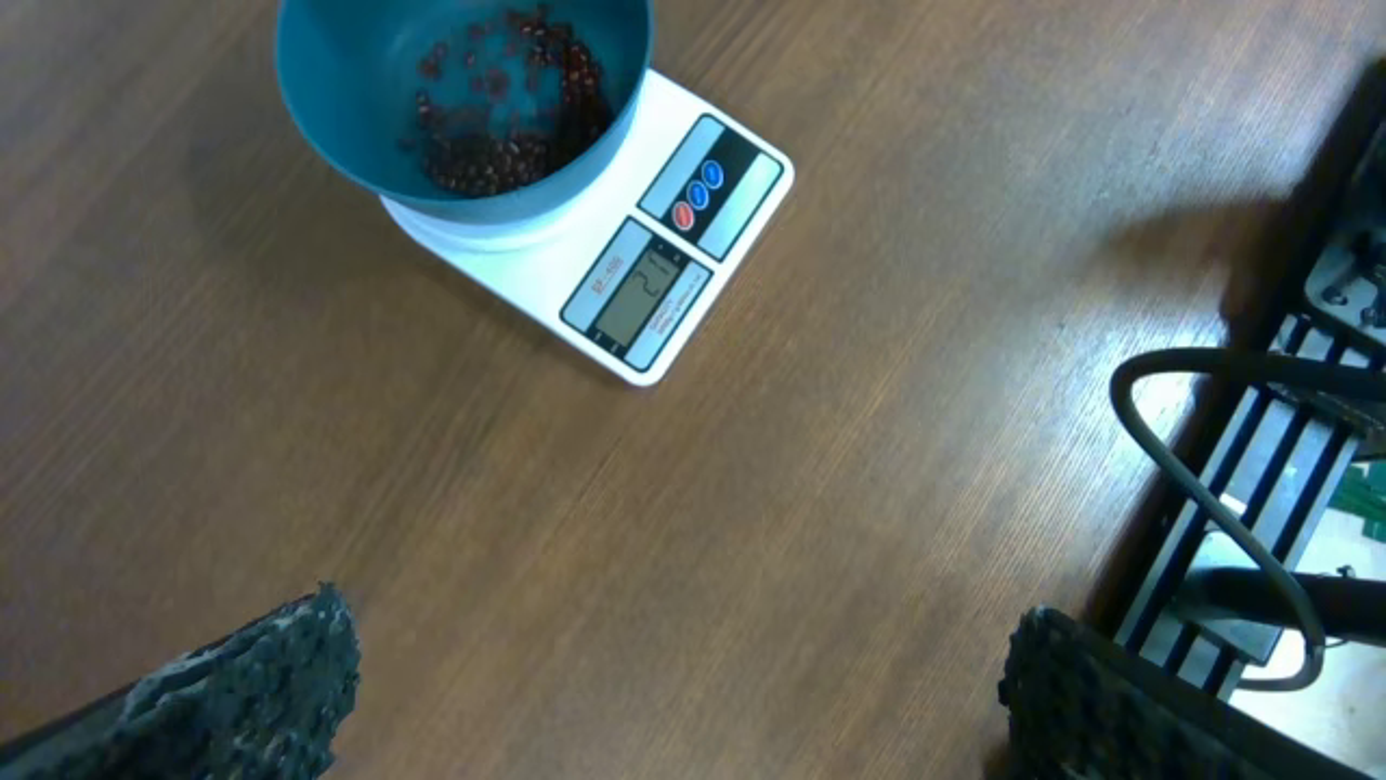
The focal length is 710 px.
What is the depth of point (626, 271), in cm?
37.7
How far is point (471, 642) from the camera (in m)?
0.362
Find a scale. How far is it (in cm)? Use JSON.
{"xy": [613, 267], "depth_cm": 37.7}
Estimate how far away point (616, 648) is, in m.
0.361
